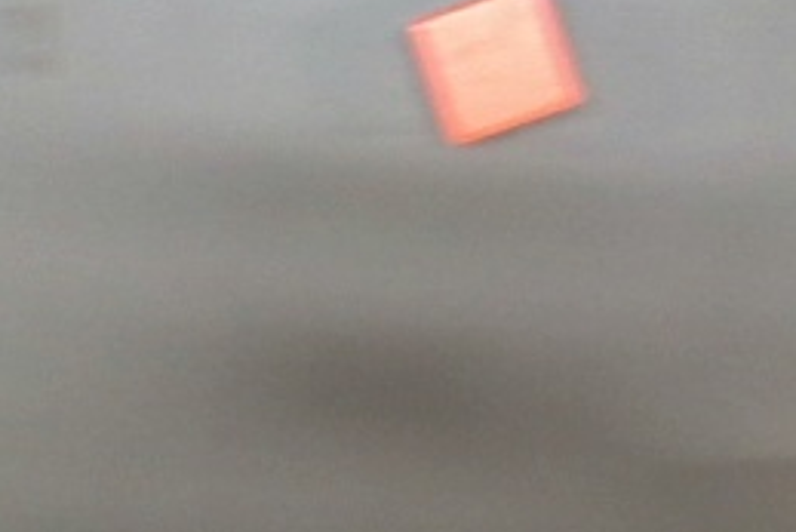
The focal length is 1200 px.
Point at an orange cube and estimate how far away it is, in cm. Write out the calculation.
Position in the image: (496, 63)
Opposite edges: (425, 88), (567, 38)
Size in pixels = √((567 - 425)² + (88 - 38)²) = 151 px
Real size ≈ 5.7 cm
Depth = focal length · real size / size in pixels = 1200 · 5.7 / 151 = 45.3 cm
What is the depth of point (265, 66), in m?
0.497
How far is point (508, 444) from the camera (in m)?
0.512
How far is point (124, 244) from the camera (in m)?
0.504
